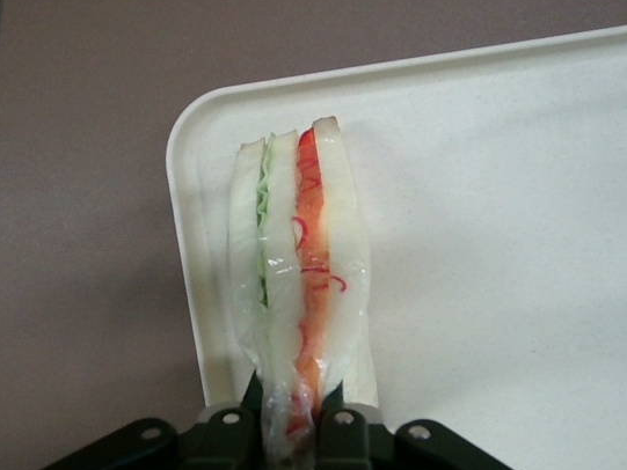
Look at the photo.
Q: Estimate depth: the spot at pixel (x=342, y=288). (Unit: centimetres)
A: 13.7 centimetres
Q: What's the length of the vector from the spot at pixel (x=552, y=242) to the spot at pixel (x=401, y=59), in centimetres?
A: 11.2 centimetres
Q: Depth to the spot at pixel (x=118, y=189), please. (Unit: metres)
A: 0.232 metres
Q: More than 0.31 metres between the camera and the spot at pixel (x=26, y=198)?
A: Nope
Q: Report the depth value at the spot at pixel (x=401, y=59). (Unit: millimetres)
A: 209 millimetres
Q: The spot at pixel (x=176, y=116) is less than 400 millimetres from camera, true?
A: Yep
